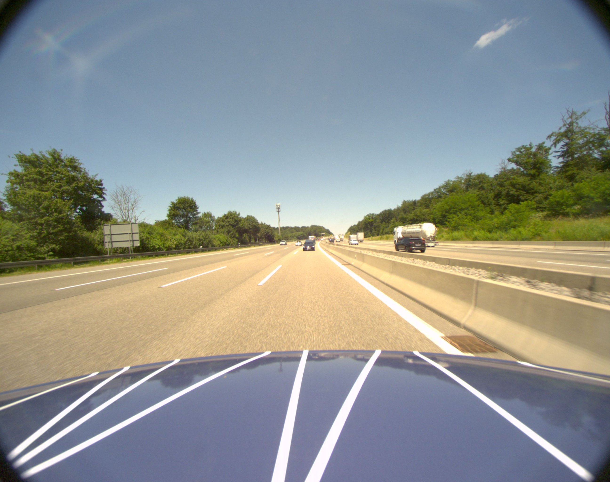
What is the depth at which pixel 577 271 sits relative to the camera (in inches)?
364

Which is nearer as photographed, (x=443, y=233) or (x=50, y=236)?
(x=50, y=236)

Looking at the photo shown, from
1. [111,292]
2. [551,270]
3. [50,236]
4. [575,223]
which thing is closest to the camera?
[111,292]

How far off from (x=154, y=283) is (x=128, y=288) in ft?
3.35

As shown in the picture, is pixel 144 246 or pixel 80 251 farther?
pixel 144 246

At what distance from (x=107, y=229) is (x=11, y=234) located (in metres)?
6.20

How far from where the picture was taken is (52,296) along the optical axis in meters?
7.17

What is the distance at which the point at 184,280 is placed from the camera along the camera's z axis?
9.64 metres

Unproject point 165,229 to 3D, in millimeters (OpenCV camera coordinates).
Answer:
(-24878, -2410, 37868)

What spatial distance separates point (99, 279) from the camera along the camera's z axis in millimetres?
10426

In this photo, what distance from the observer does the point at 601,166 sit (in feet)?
142

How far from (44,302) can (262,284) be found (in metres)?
6.57

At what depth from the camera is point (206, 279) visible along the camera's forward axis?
32.6 feet

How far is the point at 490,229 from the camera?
34132mm

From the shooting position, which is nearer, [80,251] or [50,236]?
[50,236]

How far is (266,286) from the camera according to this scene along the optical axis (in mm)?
7990

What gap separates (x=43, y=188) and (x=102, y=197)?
15.8 ft

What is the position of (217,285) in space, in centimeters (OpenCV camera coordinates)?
(-345, 165, 833)

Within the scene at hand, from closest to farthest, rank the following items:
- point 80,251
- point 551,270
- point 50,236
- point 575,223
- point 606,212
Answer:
point 551,270
point 50,236
point 80,251
point 575,223
point 606,212

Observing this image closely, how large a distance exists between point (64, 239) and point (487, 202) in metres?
89.5

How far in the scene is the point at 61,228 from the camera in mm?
19465

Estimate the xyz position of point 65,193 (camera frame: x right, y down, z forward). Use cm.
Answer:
(-2626, -547, 2334)

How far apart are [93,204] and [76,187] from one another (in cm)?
313
